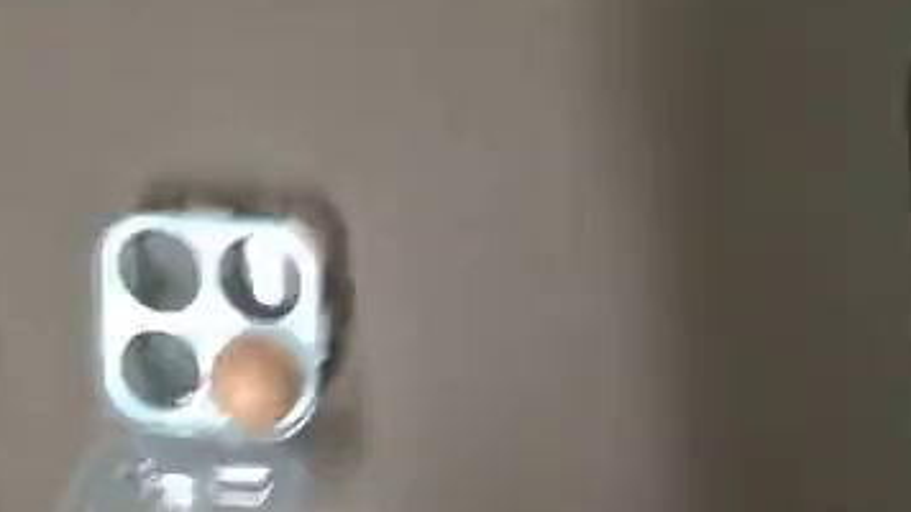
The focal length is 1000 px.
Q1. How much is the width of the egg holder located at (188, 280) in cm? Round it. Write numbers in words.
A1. eleven centimetres

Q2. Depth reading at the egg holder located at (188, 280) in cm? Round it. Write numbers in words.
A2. forty-seven centimetres

